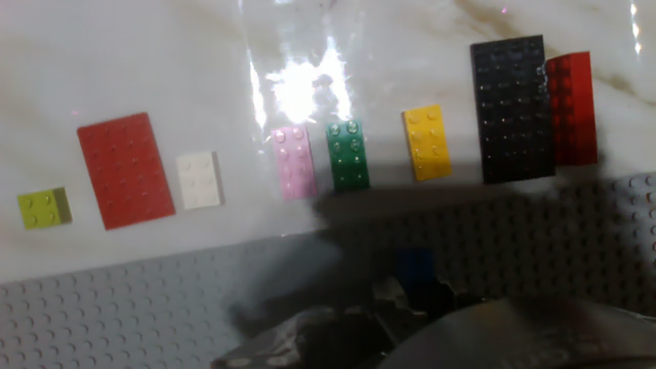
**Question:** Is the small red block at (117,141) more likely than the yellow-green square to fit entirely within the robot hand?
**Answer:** no

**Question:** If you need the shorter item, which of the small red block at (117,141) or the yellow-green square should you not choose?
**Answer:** the small red block

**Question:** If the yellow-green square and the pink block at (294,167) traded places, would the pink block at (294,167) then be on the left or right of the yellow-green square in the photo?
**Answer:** left

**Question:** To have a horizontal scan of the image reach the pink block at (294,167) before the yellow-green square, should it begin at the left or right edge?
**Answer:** right

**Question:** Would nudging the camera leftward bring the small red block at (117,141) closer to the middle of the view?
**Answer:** yes

